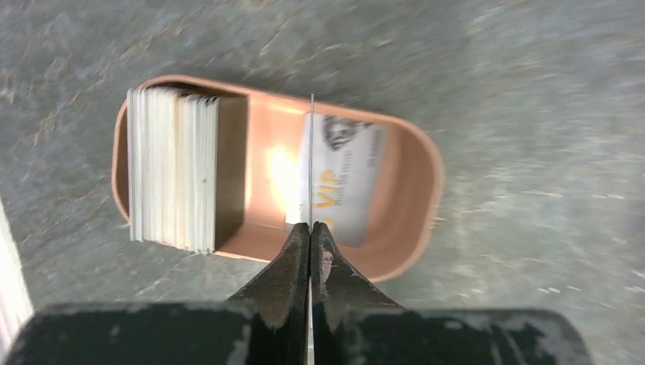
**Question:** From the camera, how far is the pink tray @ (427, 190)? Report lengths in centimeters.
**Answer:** 23.9 cm

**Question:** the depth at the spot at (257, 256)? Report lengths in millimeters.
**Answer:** 234 mm

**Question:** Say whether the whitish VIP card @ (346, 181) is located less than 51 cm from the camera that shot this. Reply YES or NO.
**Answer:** YES

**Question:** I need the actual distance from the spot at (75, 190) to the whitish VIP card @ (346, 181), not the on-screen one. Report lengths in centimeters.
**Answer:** 19.3 cm

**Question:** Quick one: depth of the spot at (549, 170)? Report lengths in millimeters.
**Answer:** 261 mm

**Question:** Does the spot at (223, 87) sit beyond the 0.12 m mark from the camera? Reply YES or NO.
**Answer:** YES

